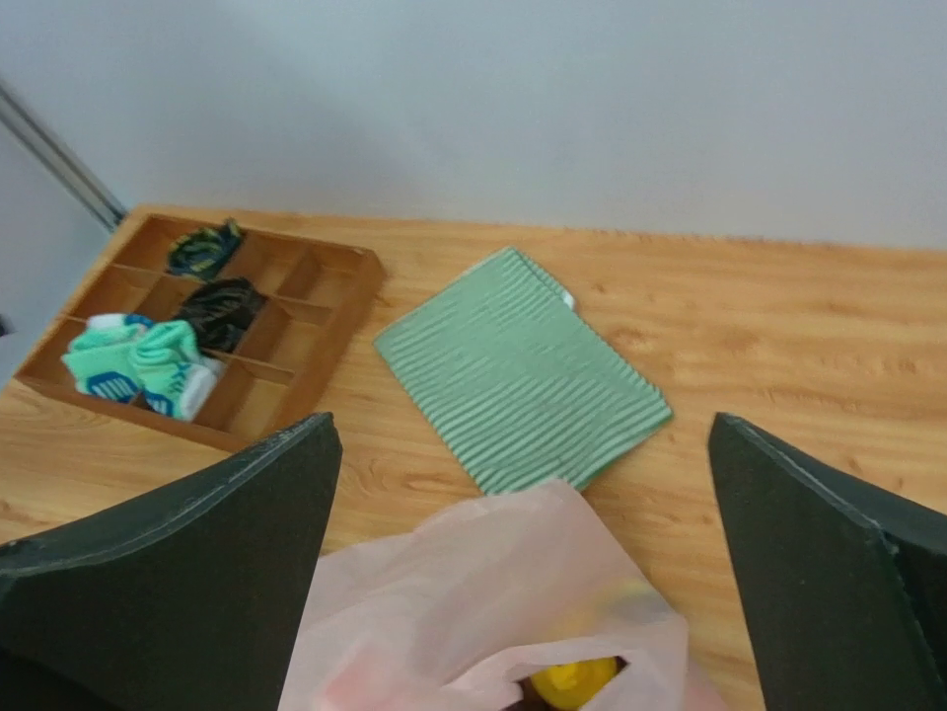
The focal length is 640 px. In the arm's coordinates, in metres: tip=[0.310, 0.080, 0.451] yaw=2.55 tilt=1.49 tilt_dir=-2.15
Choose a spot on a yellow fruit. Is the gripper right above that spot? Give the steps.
Yellow fruit: at (575, 680)
Spot straight below the gripper: (604, 671)
Offset right in the picture ≈ -0.019 m
Offset up in the picture ≈ -0.007 m
Picture right, in the arm's axes = (cos(yaw), sin(yaw)) = (cos(2.55), sin(2.55)) = (-0.830, 0.558)
Picture up, in the arm's axes = (-sin(yaw), cos(yaw)) = (-0.558, -0.830)
Move = offset right * picture right + offset up * picture up = -0.019 * (-0.830, 0.558) + (-0.007) * (-0.558, -0.830) = (0.020, -0.005) m
Target = tip + move = (0.310, 0.080) + (0.020, -0.005) = (0.330, 0.075) m
Distance to move = sqrt(0.020^2 + (-0.005)^2) = 0.021 m
Lined up (within 0.02 m)? 0.021 >= 0.02, so no
